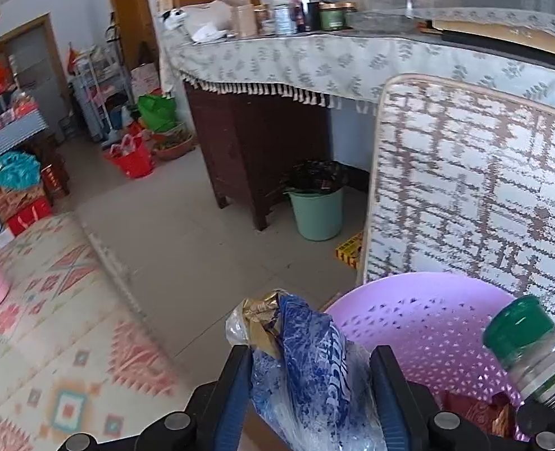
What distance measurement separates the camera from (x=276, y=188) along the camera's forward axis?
1.624 m

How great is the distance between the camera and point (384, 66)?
0.717 m

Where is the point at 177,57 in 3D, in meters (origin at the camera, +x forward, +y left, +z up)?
(1.364, 0.452, 0.750)

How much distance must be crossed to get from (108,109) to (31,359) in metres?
3.748

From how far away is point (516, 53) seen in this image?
511 millimetres

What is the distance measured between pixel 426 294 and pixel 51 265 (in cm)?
47.8

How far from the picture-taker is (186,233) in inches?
69.86

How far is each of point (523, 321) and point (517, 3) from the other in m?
0.575

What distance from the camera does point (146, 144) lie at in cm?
261.0

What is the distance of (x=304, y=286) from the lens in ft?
4.401

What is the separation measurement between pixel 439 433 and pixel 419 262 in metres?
0.469

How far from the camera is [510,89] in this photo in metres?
0.514

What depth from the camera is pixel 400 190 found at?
0.485m

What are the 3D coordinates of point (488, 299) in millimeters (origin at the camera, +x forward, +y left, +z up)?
(251, -180, -60)

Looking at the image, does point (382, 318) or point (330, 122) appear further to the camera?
point (330, 122)

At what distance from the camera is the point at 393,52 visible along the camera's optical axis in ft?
2.223

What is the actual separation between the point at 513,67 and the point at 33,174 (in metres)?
2.632

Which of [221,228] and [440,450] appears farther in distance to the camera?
[221,228]

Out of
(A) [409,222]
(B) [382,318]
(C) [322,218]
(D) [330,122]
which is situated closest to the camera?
(B) [382,318]

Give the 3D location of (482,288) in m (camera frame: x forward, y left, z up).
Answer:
(0.251, -0.172, -0.050)

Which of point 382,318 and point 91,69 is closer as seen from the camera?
point 382,318

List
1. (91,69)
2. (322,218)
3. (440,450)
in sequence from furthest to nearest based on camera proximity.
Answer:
(91,69) > (322,218) > (440,450)

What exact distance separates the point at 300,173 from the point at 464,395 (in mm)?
1280
